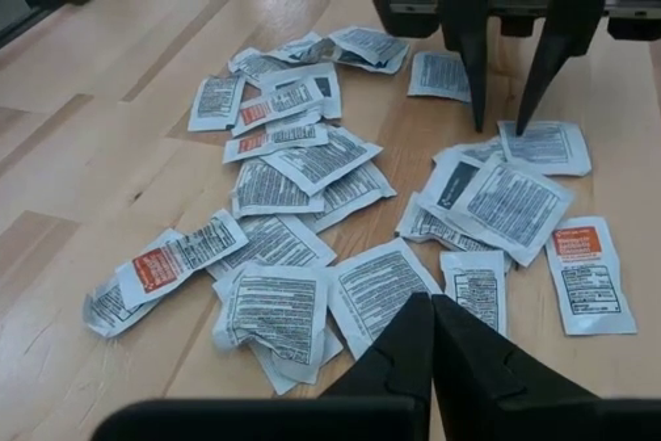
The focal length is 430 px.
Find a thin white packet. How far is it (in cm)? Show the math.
Location: (551, 146)
Edges: (504, 148), (586, 148)
Size in the image = 586 - 504 = 82 px
Real size ~ 5.0 cm
Depth = focal length * real size / size in the image = 430 * 5.0 / 82 = 26.2 cm
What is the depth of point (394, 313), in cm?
19.2
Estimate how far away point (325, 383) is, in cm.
17.8
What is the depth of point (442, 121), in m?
0.275
